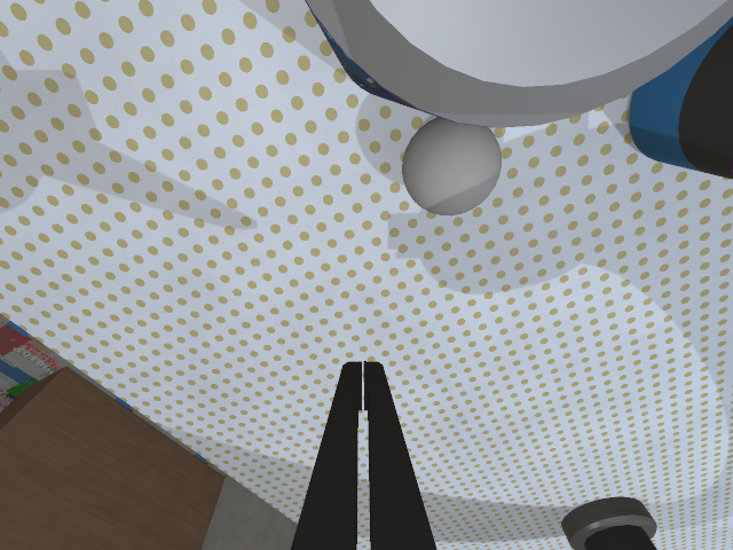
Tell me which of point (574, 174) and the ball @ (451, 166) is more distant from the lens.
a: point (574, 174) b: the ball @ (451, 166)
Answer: a
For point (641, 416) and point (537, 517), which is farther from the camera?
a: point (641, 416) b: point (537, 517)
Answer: b
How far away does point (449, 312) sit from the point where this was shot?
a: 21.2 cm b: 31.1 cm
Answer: a
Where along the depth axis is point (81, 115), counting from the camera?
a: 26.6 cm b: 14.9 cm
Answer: b
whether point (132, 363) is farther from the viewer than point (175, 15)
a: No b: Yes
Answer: b
